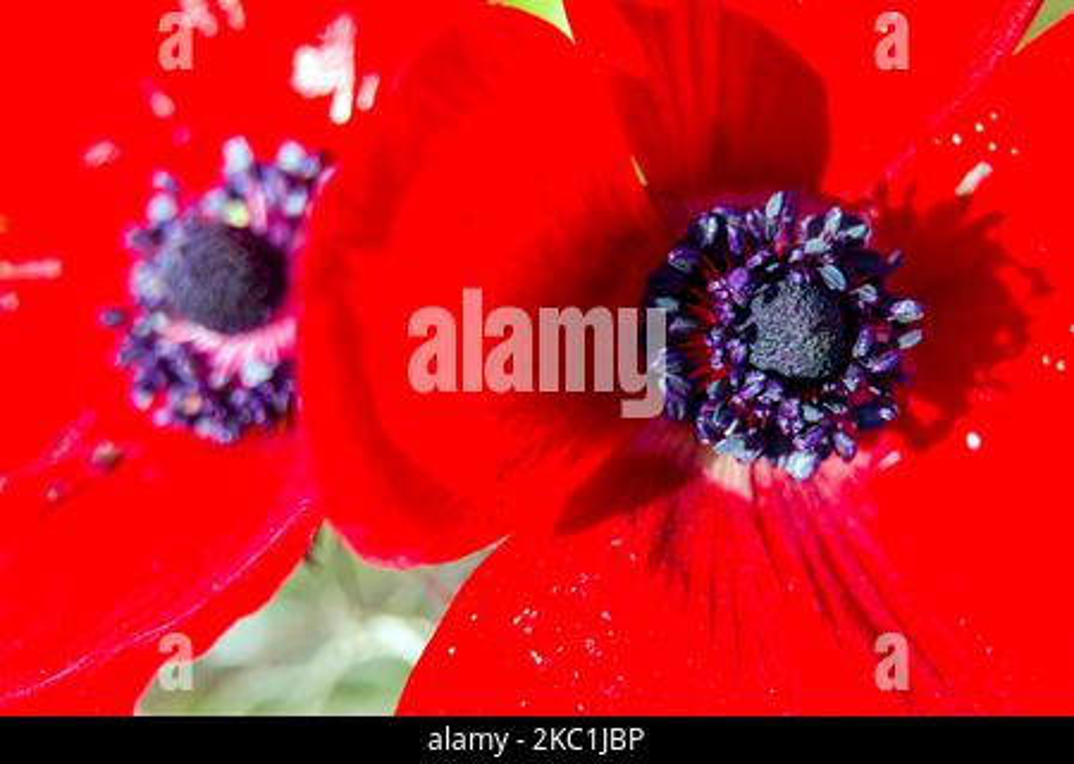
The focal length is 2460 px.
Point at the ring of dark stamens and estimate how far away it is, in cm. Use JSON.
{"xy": [781, 335], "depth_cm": 17.2}
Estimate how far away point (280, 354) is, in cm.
19.1
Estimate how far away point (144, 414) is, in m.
0.194
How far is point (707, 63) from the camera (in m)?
0.173
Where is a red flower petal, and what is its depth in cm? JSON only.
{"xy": [693, 617], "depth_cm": 17.5}
